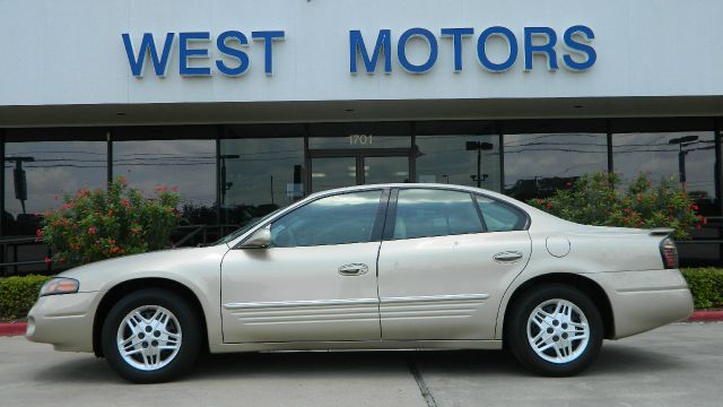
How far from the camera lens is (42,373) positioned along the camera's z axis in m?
5.48

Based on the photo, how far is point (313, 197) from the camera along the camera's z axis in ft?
17.3

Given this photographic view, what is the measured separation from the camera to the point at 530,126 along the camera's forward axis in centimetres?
1138

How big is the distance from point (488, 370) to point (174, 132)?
809cm

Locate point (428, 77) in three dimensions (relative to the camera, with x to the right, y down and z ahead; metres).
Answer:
(0.99, -1.86, 9.29)

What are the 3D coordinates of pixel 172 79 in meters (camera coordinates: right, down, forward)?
(-2.78, -1.82, 9.26)

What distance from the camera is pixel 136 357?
4902 millimetres

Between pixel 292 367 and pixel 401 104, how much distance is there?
18.0 feet

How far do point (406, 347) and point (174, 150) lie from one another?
7815 mm

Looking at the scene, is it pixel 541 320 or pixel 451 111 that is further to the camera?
pixel 451 111

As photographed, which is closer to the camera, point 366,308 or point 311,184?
point 366,308

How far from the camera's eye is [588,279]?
4934 mm

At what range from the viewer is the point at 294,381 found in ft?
16.2

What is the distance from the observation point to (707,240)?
432 inches

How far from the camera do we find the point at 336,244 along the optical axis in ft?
16.4

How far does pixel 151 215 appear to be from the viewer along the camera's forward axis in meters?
8.40

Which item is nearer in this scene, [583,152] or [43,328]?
[43,328]

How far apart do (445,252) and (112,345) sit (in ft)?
8.72

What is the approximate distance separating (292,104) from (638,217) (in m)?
5.20

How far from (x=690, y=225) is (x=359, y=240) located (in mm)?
6073

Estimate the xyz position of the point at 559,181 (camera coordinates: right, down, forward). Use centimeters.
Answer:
(357, -40, 1135)
